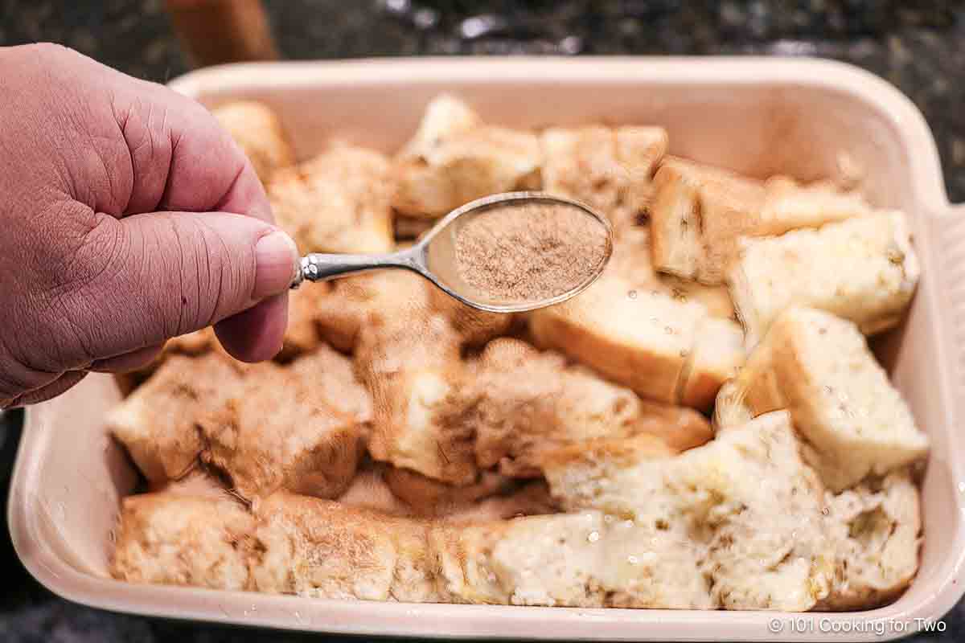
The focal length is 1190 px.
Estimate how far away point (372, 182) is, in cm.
36.6
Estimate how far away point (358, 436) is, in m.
0.324
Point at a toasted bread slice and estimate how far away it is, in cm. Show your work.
Position in the image: (720, 508)
Opposite edges: (552, 460), (830, 554)
Span in pixels = √((830 − 552)² + (554 − 460)²) = 293 px
Actual span ≈ 7.5 cm
Distance from the camera = focal length × actual span / span in pixels = 1190 × 7.5 / 293 = 30.5 cm
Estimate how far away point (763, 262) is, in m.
0.334
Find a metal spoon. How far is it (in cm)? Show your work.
Position in the image: (445, 259)
Opposite edges: (300, 270), (609, 238)
Span in pixels = √((609 − 300)² + (270 − 238)²) = 311 px
Actual span ≈ 8.5 cm
Distance from the camera = focal length × actual span / span in pixels = 1190 × 8.5 / 311 = 32.5 cm
